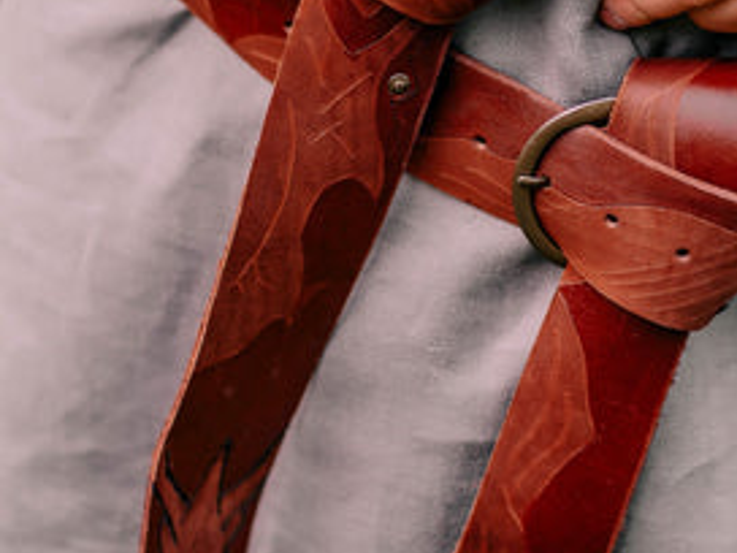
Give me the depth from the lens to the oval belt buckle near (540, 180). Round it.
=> I'd estimate 81 centimeters.
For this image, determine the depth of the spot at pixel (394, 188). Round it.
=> Roughly 83 centimeters from the viewpoint.
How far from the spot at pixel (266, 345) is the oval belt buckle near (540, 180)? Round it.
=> About 10 centimeters.
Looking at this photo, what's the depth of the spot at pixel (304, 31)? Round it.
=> 81 centimeters or so.
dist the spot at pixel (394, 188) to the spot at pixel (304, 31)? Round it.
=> approx 6 centimeters
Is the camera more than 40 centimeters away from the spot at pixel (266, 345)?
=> yes
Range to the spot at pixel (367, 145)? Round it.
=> Looks like 82 centimeters.
